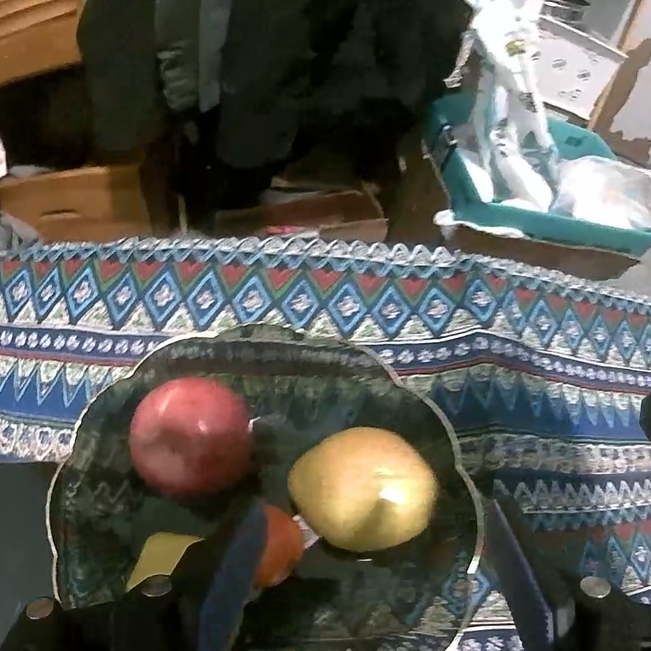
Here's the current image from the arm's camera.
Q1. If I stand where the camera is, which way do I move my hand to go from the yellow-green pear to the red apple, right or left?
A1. left

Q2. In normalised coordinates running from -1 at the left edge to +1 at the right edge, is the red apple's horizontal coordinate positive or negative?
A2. negative

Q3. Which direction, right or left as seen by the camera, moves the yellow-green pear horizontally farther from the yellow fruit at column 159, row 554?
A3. right

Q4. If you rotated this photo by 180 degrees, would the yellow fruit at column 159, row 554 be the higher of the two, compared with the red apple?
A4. yes

